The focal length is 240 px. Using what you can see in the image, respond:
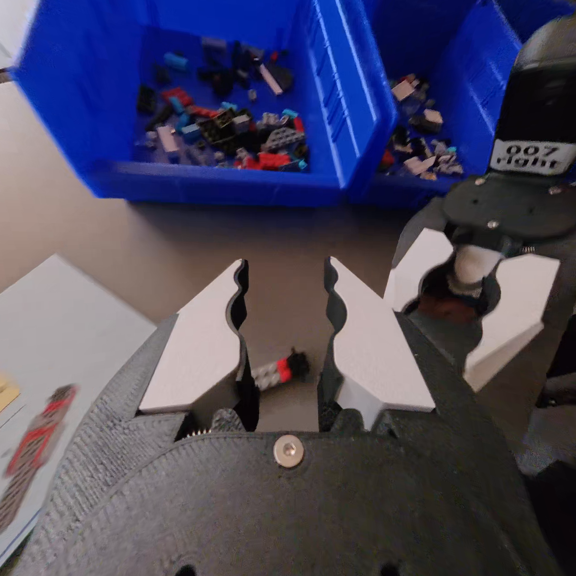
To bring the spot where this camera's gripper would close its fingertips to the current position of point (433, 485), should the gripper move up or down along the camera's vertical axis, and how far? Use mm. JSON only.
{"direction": "down", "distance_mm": 53}

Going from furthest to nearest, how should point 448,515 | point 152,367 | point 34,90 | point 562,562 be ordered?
1. point 562,562
2. point 34,90
3. point 152,367
4. point 448,515

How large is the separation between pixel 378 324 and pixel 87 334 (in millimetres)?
201

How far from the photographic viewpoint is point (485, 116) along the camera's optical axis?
1.011 ft

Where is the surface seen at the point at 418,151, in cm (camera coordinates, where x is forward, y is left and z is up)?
(32.6, -17.6, 18.4)

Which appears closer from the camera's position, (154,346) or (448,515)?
(448,515)

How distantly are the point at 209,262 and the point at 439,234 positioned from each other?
0.603 ft

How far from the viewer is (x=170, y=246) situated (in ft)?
0.70

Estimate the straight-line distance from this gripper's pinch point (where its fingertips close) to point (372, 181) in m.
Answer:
0.13

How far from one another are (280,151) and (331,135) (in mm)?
64

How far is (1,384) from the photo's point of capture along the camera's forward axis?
0.511 feet

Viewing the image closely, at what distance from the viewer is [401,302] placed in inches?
6.10

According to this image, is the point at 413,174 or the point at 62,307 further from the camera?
the point at 413,174

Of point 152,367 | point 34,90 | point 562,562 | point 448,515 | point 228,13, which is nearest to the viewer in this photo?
point 448,515

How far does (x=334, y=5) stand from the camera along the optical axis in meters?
0.22

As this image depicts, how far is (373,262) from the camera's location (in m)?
0.26

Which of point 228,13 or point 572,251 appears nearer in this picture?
point 572,251

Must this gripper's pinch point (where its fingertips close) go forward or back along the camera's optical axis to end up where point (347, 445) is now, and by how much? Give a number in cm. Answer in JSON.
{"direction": "back", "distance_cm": 10.1}

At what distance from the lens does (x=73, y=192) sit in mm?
211

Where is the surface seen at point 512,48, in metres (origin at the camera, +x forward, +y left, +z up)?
(0.281, -0.261, 0.279)

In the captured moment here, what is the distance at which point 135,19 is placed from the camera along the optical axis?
273 millimetres

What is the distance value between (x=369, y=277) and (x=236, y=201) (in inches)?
5.86

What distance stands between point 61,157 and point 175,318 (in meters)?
0.24

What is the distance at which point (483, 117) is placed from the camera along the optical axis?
0.31m

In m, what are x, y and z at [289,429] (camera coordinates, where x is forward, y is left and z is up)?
(0.185, -0.001, -0.109)

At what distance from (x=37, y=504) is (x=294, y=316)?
19.7 centimetres

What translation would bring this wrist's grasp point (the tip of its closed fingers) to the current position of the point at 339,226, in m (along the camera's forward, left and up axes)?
(0.111, -0.056, 0.051)
